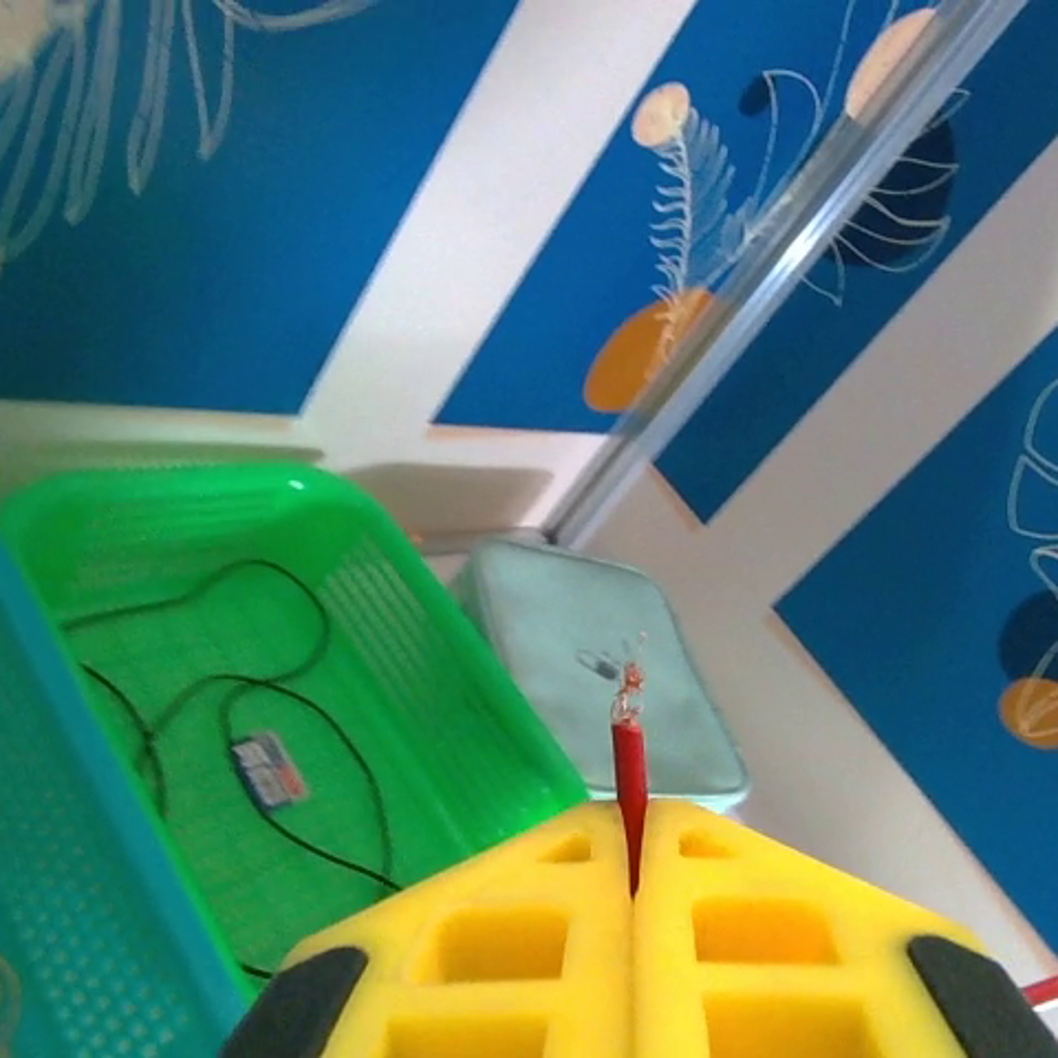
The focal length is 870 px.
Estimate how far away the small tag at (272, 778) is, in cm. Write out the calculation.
Real size ≈ 5.2 cm
Opposite edges: (251, 735), (285, 804)
Size in the image = √((285 − 251)² + (804 − 735)²) = 77 px
Depth = focal length × real size ÷ size in the image = 870 × 5.2 ÷ 77 = 58.8 cm
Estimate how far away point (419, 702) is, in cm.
63.6
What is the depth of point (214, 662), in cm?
59.6
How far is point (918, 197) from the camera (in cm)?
77.5
